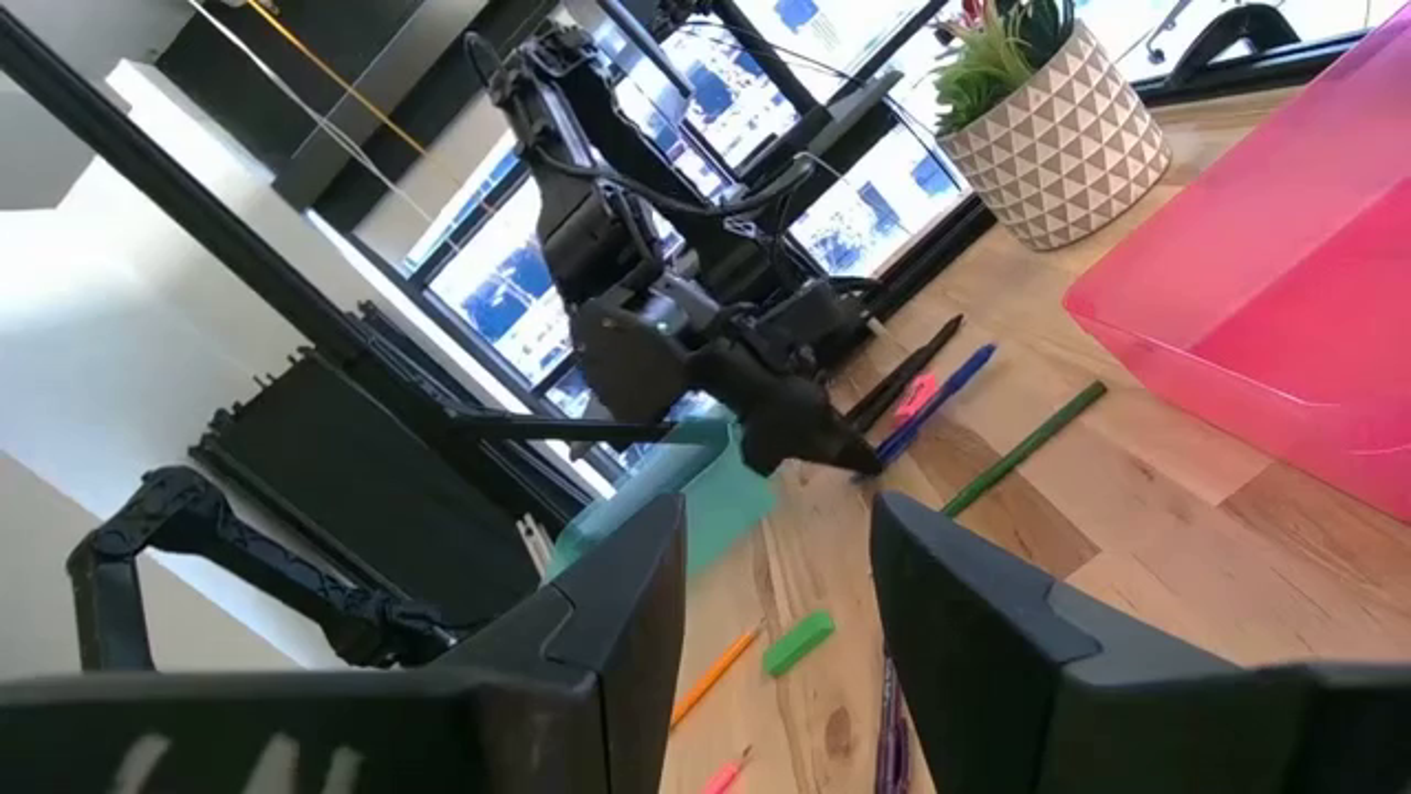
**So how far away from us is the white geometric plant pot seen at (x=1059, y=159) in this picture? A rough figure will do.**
0.53 m

